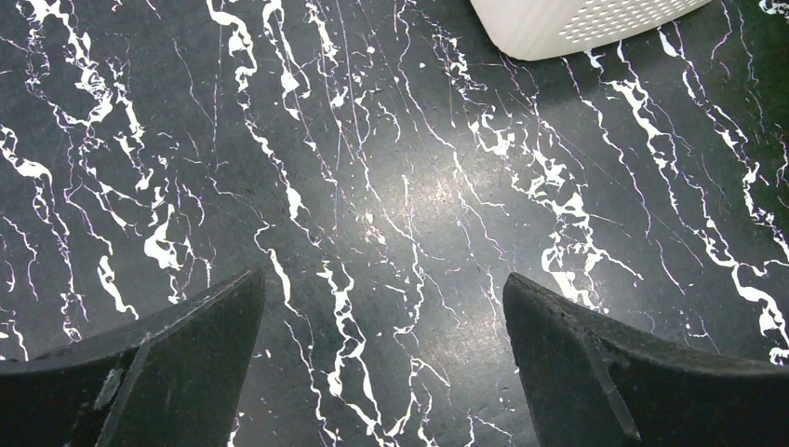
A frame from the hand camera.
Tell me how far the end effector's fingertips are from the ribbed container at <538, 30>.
260 mm
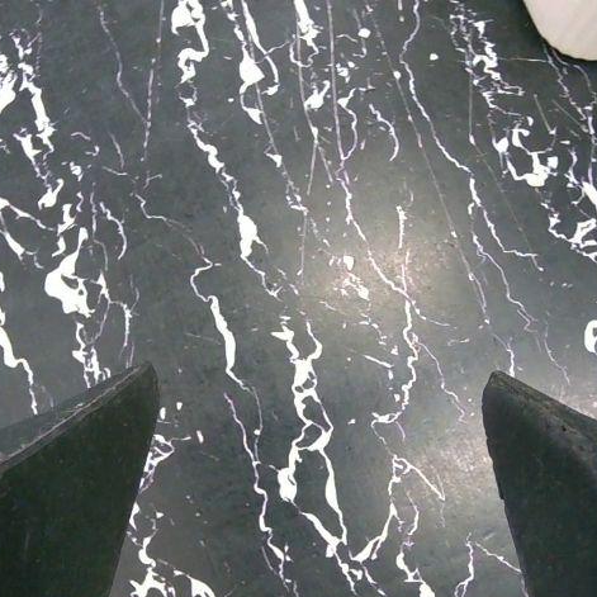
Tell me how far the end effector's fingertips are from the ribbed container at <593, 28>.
291 mm
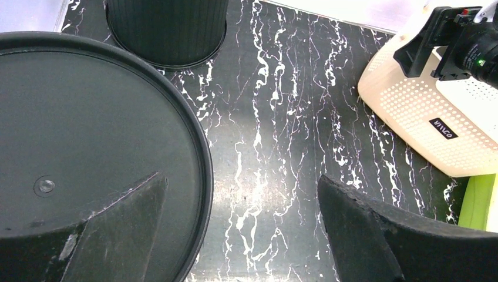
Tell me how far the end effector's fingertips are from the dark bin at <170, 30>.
354 mm
